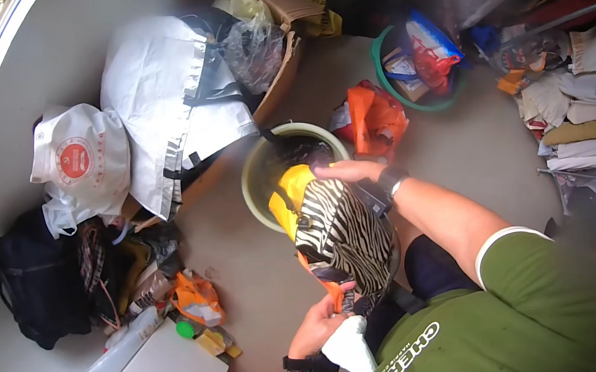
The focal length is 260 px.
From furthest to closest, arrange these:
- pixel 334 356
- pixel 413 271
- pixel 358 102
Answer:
pixel 358 102
pixel 413 271
pixel 334 356

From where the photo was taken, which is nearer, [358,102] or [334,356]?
[334,356]

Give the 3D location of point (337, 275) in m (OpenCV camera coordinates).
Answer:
(0.066, 0.151, 0.423)

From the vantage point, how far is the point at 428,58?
77.9 cm

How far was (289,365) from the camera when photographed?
0.344 meters

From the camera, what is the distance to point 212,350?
107.5 centimetres

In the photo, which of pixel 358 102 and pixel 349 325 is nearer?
pixel 349 325

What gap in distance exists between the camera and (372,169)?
0.448m

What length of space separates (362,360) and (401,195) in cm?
25.7

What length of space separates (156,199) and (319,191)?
1.419 ft

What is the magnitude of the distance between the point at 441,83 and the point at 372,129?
32.4 centimetres

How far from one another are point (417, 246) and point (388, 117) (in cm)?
52.5

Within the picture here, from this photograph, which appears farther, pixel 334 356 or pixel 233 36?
pixel 233 36

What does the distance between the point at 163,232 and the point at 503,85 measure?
5.683ft

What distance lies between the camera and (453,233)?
0.308 meters

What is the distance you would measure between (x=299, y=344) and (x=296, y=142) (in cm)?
63.2

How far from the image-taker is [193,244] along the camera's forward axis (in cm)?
119.1

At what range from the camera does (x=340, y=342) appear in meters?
0.328

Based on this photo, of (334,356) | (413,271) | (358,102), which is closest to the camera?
(334,356)

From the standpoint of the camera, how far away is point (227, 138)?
563 mm

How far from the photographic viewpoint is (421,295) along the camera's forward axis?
0.457m

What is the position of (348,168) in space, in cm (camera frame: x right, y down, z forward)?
(9.2, -3.1, 47.5)

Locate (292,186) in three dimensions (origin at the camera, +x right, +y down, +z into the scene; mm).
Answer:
(-13, 0, 577)
